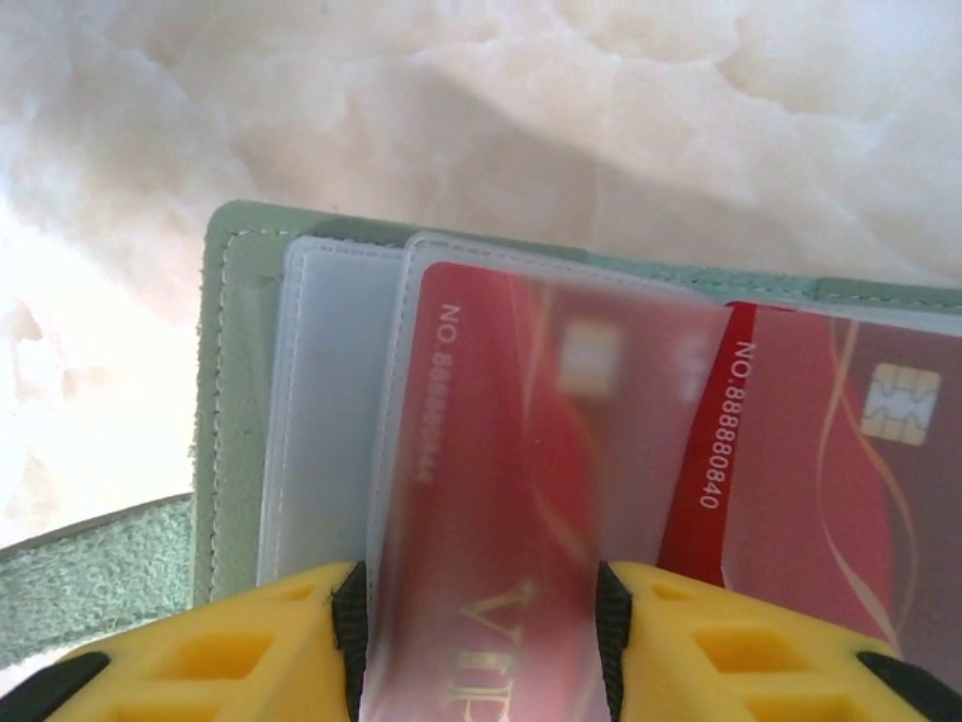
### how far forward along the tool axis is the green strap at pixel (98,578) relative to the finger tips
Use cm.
4.3 centimeters.

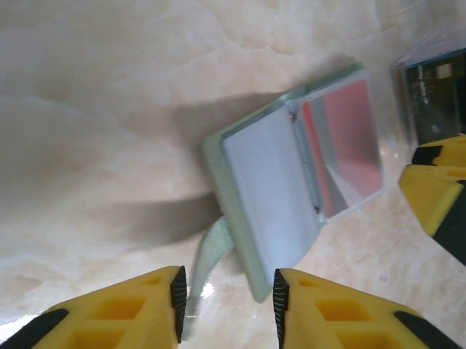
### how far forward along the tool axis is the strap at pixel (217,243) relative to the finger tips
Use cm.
5.9 centimeters.

